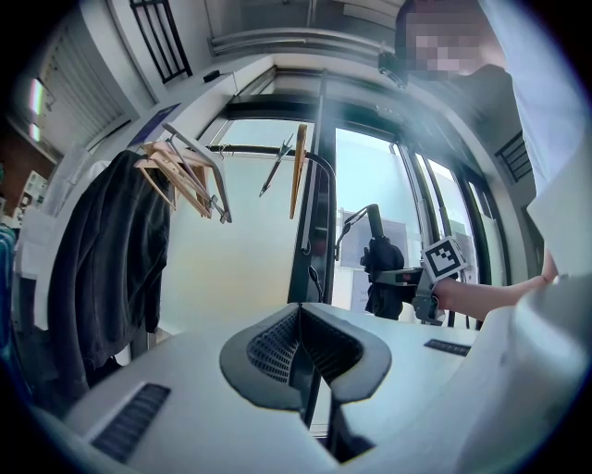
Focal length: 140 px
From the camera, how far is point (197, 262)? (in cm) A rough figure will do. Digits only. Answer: 62
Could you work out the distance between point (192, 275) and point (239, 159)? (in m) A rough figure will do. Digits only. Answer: 0.75
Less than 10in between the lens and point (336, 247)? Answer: No
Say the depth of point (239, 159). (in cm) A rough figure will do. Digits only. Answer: 81
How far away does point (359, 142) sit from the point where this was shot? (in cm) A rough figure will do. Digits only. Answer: 93
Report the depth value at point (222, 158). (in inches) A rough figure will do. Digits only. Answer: 16
